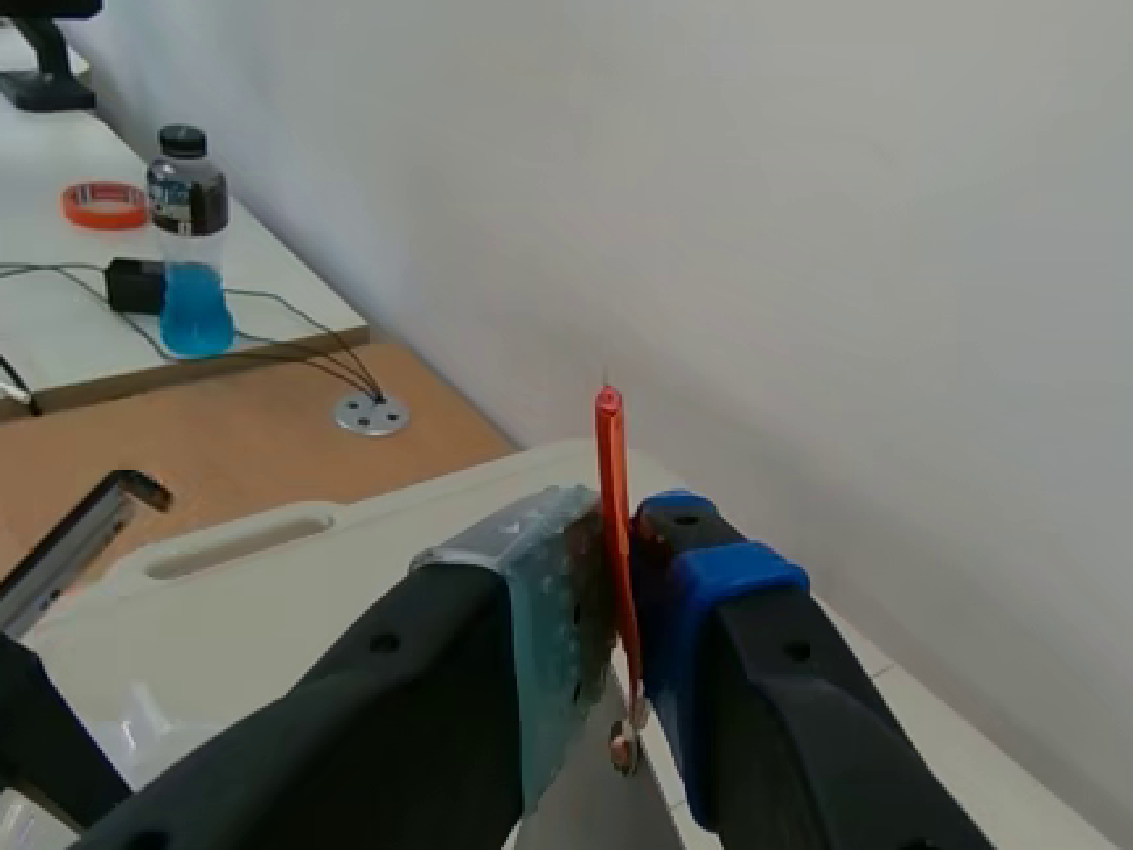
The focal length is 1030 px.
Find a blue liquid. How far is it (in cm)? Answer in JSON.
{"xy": [195, 321], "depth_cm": 102.8}
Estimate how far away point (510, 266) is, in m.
0.974
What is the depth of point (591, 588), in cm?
12.2
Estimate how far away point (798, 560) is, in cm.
83.8
